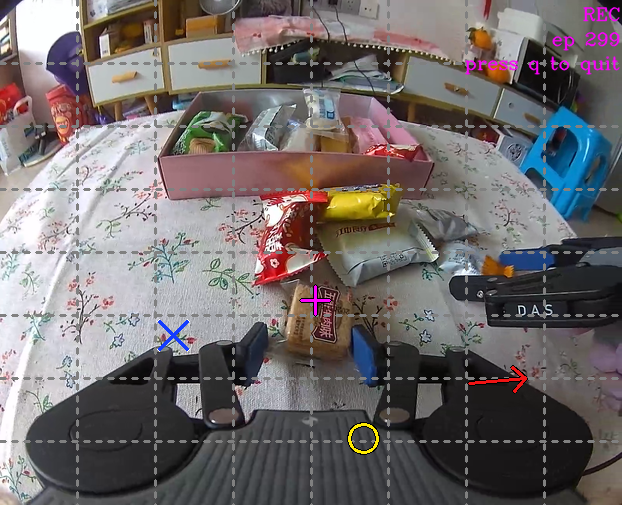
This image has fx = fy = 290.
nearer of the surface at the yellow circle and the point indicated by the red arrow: surface at the yellow circle
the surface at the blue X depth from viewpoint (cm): 16.1
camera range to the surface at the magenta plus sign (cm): 16.2
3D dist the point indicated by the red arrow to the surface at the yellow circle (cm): 18.4
